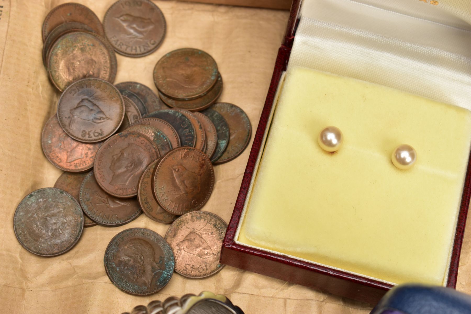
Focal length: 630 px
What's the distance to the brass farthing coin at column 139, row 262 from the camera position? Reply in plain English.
The distance from the camera to the brass farthing coin at column 139, row 262 is 17.6 cm.

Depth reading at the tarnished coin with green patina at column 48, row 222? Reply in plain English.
The distance between the lens and the tarnished coin with green patina at column 48, row 222 is 18.1 cm.

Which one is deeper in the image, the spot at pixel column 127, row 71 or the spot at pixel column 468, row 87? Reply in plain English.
Measured from the camera, the farther of the spot at pixel column 468, row 87 and the spot at pixel column 127, row 71 is the spot at pixel column 127, row 71.

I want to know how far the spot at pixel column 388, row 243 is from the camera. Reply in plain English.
The spot at pixel column 388, row 243 lies at roughly 15.9 cm from the camera.

